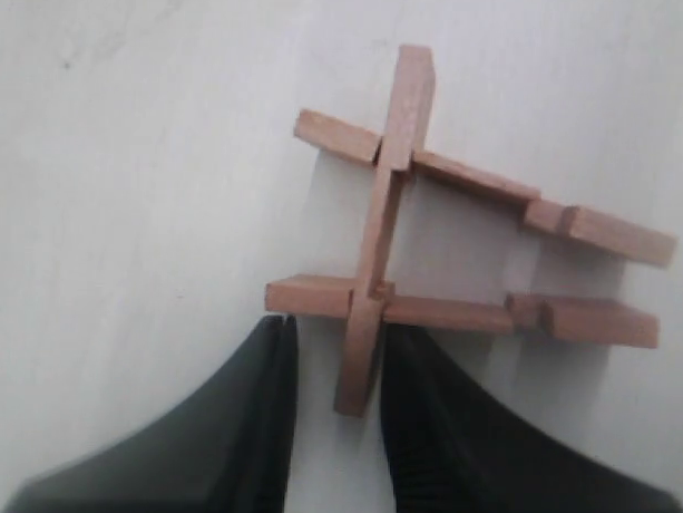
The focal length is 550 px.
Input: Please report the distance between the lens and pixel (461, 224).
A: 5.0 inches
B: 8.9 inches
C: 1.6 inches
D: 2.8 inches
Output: A: 5.0 inches
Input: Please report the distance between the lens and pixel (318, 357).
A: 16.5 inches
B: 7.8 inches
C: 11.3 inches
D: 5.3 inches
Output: D: 5.3 inches
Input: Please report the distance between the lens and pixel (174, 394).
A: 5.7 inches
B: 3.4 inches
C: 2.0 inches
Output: A: 5.7 inches
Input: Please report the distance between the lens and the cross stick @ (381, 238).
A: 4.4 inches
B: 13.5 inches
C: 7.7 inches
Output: A: 4.4 inches
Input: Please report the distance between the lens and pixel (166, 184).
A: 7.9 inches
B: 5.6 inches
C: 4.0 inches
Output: B: 5.6 inches
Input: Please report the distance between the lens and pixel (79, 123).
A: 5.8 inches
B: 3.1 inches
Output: A: 5.8 inches
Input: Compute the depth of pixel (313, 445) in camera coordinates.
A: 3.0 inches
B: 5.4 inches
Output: B: 5.4 inches
